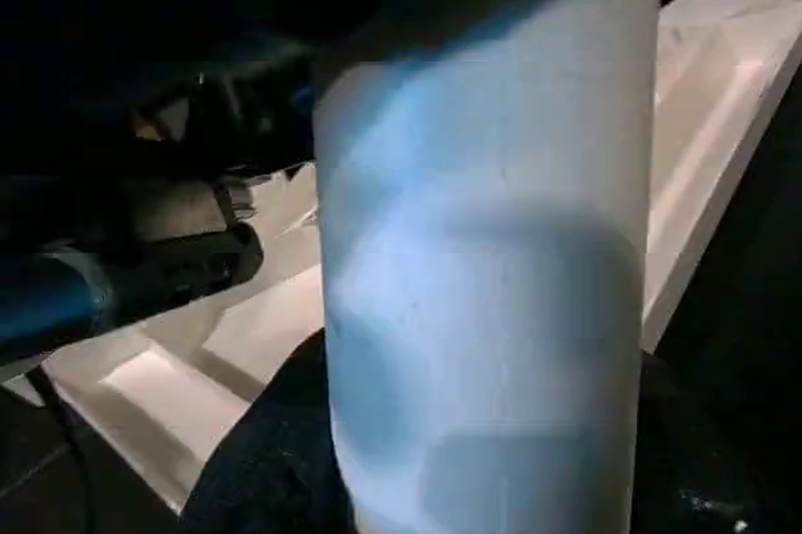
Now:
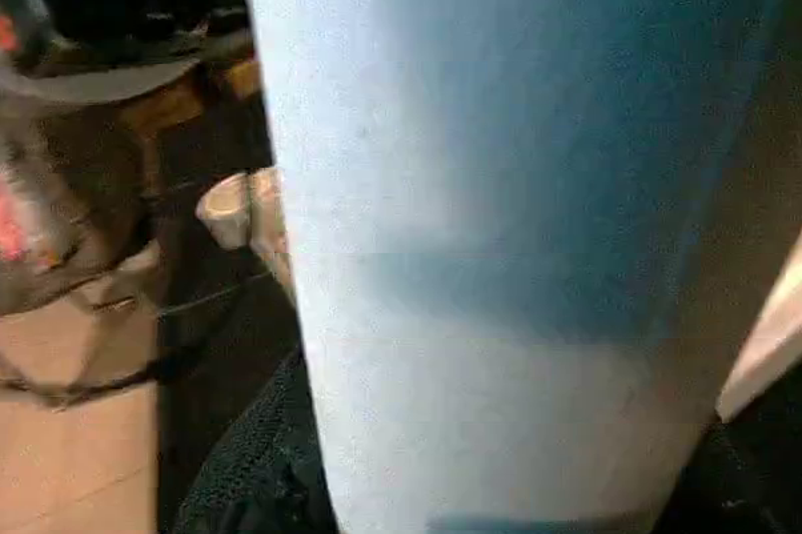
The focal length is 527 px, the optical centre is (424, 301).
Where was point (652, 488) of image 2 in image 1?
on the gripper
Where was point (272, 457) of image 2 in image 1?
on the gripper
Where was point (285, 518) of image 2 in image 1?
on the gripper
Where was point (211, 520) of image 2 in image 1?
on the gripper
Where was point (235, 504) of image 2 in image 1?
on the gripper
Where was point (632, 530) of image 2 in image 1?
on the gripper
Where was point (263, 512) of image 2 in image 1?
on the gripper
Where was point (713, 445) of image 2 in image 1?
on the gripper
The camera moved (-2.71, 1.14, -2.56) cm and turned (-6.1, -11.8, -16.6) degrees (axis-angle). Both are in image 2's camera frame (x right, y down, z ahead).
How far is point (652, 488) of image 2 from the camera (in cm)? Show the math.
Same point in image 1: it moves with the camera, so can't triangulate
Depth ≈ 6.2 cm
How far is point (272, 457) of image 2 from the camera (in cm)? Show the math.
Same point in image 1: it moves with the camera, so can't triangulate
Depth ≈ 7.0 cm
